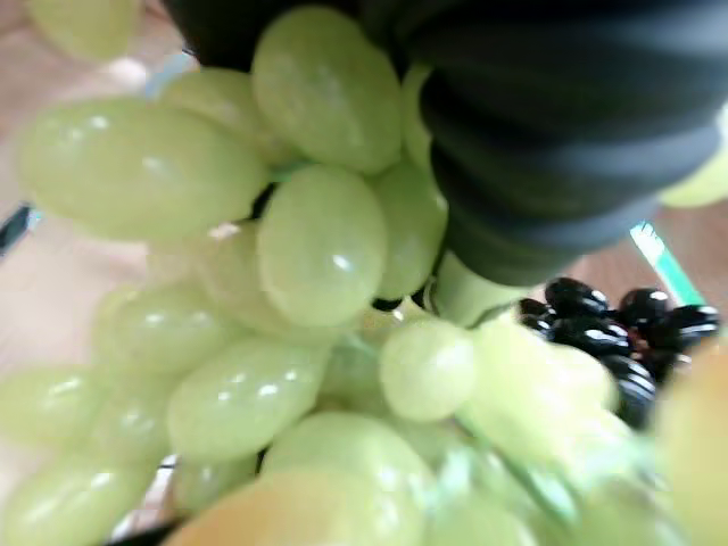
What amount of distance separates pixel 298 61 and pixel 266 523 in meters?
0.079

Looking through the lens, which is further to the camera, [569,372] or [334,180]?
[569,372]

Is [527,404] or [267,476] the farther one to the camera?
[527,404]

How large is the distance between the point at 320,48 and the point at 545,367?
3.97 inches

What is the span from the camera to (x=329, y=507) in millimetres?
62

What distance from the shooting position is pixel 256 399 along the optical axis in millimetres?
78

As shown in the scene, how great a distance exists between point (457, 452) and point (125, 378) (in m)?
0.088

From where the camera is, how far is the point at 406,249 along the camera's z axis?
8.2 cm

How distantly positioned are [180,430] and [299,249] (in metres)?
0.046

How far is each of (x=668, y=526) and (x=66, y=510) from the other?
6.12 inches

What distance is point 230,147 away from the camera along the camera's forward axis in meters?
0.067

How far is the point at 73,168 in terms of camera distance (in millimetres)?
54

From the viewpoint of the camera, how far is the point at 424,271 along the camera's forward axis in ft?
0.284

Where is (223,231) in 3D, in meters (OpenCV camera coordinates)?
(-0.032, -0.014, 0.078)

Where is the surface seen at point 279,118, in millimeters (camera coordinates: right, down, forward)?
(-17, -33, 67)

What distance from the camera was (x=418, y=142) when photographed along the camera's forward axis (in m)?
0.068

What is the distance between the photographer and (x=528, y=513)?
0.337 ft

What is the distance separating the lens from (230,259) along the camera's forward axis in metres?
0.077

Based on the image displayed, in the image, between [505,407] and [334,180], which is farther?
[505,407]

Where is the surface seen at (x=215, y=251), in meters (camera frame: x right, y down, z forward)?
(-0.034, -0.009, 0.078)

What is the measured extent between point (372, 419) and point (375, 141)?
0.064 meters
